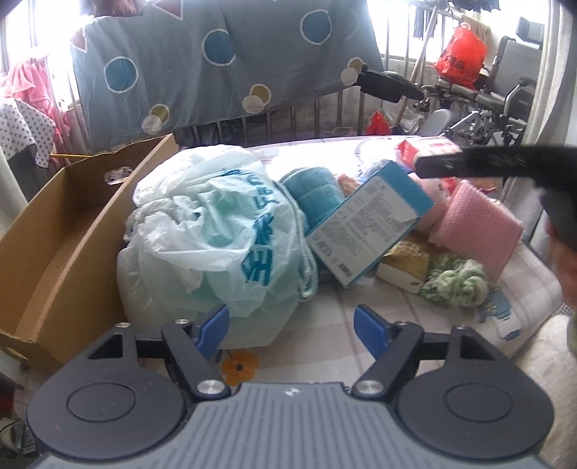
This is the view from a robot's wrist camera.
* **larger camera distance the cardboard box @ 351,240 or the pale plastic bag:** The cardboard box
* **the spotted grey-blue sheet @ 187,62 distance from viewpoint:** 1102 millimeters
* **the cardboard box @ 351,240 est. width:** 70 millimeters
